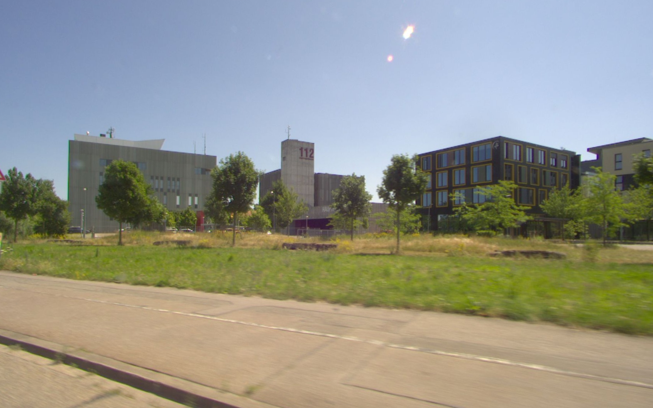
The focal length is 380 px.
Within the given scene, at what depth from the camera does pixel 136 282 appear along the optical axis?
365 inches

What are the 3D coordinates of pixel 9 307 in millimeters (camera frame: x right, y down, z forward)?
(-5621, 1762, 6455)

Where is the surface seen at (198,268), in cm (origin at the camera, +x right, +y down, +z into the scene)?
(-395, 191, 1150)

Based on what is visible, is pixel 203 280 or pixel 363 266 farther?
pixel 363 266

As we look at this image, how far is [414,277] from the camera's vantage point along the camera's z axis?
398 inches

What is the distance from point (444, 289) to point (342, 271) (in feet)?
16.1

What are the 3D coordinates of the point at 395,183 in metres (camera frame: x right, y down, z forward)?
(3.73, -1.08, 20.92)

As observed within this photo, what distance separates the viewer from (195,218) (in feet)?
221

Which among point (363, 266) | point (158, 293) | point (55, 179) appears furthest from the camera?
point (55, 179)

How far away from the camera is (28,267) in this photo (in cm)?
1182

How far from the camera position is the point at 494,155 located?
62276 mm

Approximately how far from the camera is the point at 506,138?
6237 cm

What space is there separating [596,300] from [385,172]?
50.2ft

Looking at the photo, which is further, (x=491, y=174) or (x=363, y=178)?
(x=491, y=174)

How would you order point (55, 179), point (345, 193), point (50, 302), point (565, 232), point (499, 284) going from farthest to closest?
point (565, 232)
point (55, 179)
point (345, 193)
point (499, 284)
point (50, 302)

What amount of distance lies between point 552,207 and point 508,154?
17102mm

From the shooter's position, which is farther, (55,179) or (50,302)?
(55,179)

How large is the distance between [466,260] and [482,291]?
410 inches

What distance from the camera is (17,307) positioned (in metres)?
6.39

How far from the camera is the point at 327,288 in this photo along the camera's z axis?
323 inches

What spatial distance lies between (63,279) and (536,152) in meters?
72.0

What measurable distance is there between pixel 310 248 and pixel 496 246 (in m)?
11.7

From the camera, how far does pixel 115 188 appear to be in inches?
1208
